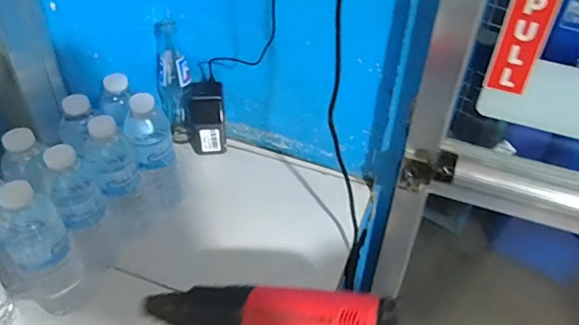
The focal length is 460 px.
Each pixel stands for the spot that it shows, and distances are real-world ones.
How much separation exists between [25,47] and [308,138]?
43.4 cm

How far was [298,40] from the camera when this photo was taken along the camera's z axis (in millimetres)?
693

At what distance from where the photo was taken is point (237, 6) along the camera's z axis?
2.274 feet

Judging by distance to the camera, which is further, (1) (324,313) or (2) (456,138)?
(2) (456,138)

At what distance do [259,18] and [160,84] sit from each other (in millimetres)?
211

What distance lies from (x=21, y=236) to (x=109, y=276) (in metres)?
0.16

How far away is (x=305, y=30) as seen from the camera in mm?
678

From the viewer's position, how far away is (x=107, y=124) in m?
0.60

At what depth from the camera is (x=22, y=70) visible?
0.59 m

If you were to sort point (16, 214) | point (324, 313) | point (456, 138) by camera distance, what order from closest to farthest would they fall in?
point (324, 313)
point (16, 214)
point (456, 138)

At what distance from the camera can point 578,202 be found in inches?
22.16

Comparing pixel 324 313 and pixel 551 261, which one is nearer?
pixel 324 313

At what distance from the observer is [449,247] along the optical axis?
171.1 cm

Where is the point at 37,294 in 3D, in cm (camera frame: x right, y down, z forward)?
(-31.0, 16.0, 63.2)

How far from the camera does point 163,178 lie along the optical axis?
2.438 ft

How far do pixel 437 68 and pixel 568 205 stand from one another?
434 mm

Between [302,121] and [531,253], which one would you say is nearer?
[302,121]

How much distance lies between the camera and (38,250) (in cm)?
55.3

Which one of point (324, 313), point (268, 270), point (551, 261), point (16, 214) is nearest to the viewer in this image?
point (324, 313)

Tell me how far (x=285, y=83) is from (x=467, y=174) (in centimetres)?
32.6

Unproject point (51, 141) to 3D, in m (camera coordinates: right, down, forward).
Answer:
(-0.305, -0.031, 0.637)

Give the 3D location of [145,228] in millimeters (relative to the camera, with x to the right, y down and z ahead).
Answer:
(-204, 93, 706)

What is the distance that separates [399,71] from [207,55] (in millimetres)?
318
